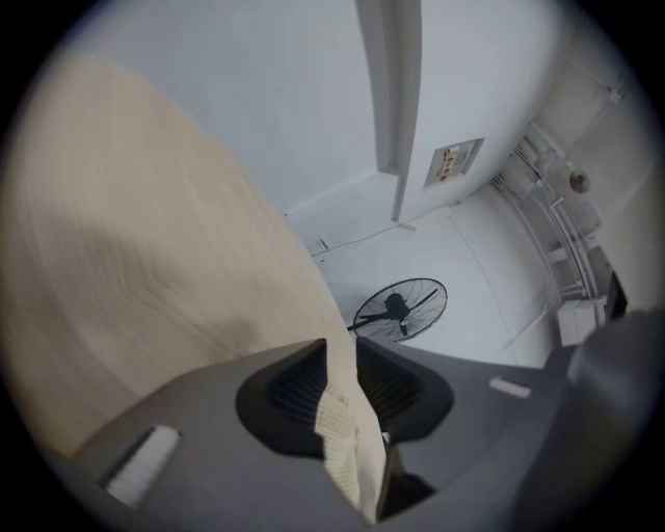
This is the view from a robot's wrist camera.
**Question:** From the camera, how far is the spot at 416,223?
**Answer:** That's 1.55 m.

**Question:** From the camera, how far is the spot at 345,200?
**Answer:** That's 1.06 m.

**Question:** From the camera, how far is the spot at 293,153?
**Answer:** That's 0.69 m.

